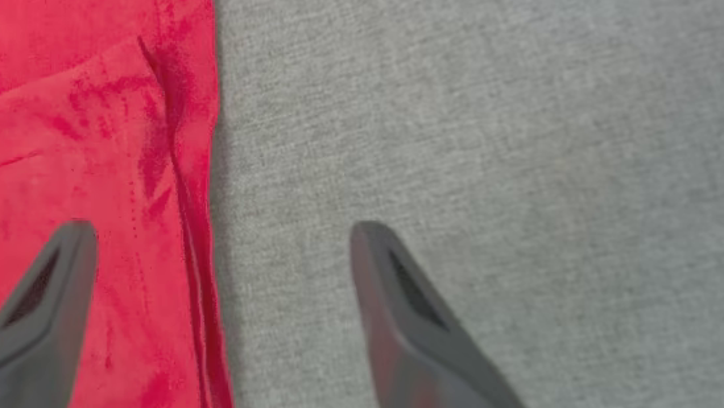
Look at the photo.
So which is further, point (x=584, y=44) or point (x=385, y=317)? point (x=584, y=44)
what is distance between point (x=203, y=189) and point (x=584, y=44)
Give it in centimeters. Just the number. 10.1
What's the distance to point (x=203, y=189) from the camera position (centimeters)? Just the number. 17.1
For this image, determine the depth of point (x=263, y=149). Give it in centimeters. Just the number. 17.5
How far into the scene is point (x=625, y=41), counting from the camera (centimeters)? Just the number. 17.2
